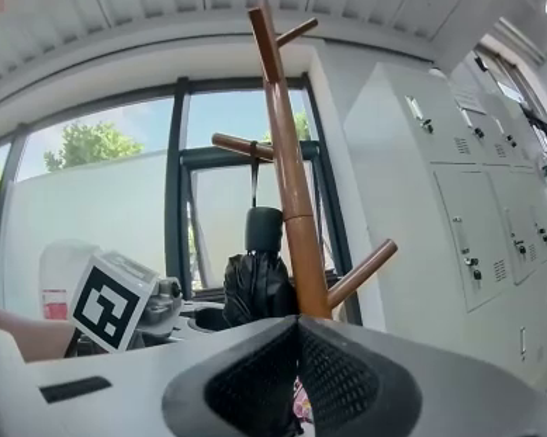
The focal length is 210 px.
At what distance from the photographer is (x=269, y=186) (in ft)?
4.282

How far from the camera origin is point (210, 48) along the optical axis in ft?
3.766

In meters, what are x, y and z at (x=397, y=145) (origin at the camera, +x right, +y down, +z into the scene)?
(0.411, -0.247, 0.614)

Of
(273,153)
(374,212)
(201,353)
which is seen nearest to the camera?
(201,353)

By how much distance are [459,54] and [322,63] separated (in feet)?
4.597

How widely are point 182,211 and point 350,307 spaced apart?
41.73 inches

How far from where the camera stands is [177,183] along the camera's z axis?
1149mm

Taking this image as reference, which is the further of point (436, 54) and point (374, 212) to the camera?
point (436, 54)

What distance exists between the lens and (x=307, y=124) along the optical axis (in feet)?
4.686

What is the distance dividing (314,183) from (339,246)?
46.1cm

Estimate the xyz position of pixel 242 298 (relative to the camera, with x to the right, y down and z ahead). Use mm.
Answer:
(-29, 74, 191)

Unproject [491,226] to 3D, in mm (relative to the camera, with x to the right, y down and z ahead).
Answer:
(686, 33, 469)

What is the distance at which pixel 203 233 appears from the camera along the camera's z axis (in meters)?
1.229

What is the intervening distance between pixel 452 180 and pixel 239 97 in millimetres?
1431

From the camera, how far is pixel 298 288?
0.650ft

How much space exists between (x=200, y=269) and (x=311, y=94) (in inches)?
53.74

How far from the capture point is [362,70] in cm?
117.3

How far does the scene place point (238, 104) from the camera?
4.589ft

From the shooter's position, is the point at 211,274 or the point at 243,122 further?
the point at 243,122

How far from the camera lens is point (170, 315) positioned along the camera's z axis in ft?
0.620

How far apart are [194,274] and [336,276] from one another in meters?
0.766

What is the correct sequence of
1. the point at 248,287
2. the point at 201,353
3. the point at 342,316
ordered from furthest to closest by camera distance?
1. the point at 342,316
2. the point at 248,287
3. the point at 201,353
